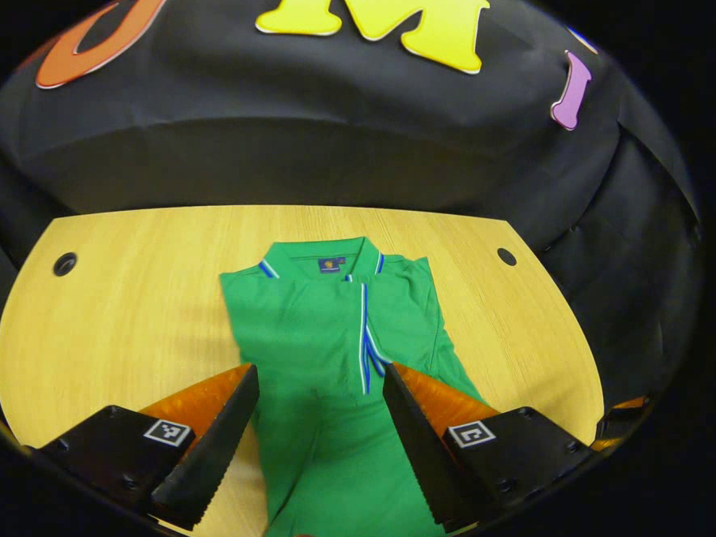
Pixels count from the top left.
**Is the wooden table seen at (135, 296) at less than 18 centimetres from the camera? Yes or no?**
No.

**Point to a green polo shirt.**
(330, 337)

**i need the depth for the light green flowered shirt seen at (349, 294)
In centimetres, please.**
The camera can't see the light green flowered shirt from here.

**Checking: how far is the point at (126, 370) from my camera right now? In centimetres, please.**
I'd say 16.2 centimetres.

